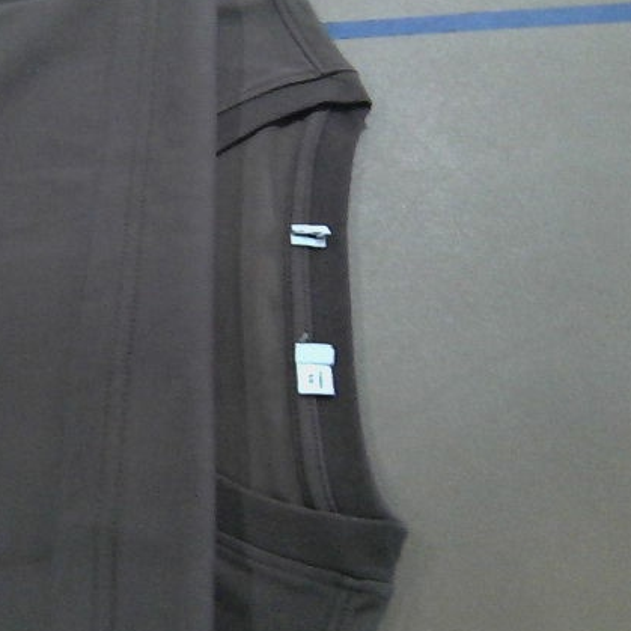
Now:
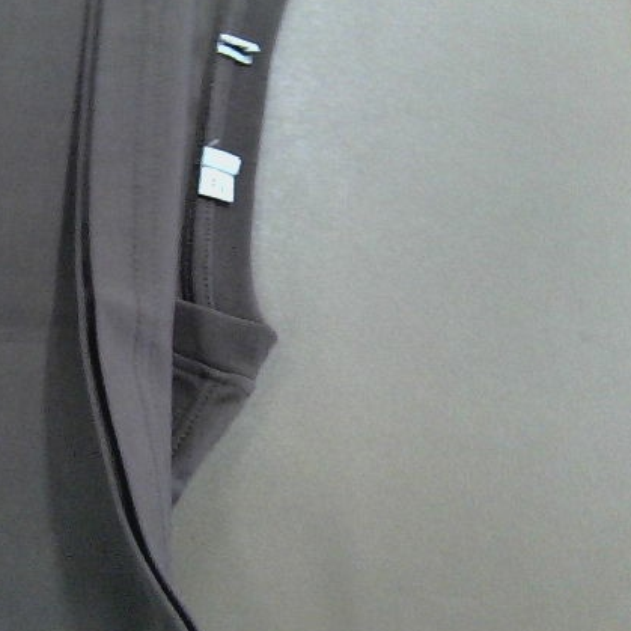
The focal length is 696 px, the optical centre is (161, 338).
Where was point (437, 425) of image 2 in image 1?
out of view
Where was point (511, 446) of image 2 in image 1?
out of view
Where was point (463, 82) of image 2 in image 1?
[621, 270]
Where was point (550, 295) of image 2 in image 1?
out of view
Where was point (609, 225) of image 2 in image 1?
out of view
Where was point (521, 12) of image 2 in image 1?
out of view
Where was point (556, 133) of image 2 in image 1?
out of view
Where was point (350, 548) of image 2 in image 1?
out of view
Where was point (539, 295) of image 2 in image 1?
out of view
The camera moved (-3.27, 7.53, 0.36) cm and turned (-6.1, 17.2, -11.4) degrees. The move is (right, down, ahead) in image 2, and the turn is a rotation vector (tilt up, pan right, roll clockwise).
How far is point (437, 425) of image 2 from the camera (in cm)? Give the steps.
Same point in image 1: out of view, so can't triangulate
Estimated depth ≈ 23.1 cm
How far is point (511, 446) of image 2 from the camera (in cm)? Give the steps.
Same point in image 1: out of view, so can't triangulate
Estimated depth ≈ 23.4 cm
